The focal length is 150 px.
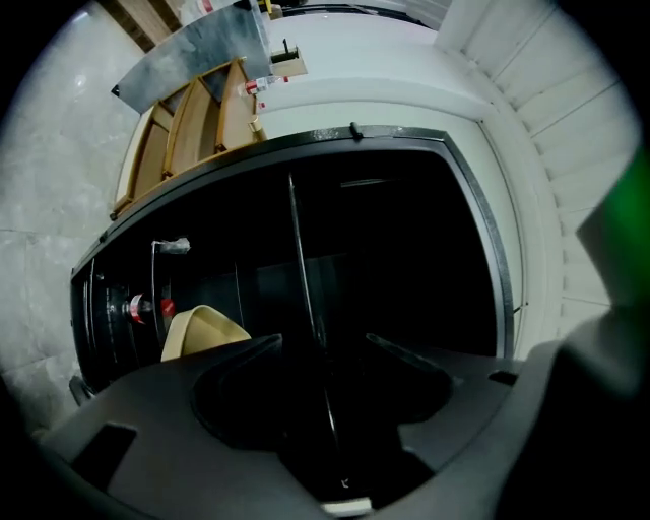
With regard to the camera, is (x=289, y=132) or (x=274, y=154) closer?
(x=274, y=154)

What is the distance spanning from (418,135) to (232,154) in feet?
0.60

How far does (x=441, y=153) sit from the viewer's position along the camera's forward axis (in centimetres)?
11.0

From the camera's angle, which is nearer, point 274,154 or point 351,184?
point 274,154

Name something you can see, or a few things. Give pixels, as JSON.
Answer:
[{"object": "shelf", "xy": [304, 273]}]

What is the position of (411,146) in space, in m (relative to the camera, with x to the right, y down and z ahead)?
(0.081, -0.106, 0.111)

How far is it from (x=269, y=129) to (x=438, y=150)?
3.515ft

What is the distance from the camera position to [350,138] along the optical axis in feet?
0.37

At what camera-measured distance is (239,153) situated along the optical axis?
11.4 cm

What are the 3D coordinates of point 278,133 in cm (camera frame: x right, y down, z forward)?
(-28.0, -78.6, 76.2)

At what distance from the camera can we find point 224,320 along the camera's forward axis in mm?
211

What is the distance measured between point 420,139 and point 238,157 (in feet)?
0.58

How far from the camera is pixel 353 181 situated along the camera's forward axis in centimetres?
14.7

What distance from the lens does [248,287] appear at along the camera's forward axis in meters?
0.39

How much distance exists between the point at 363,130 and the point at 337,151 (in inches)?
1.44

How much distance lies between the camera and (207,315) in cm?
19.3

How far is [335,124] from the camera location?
0.76m
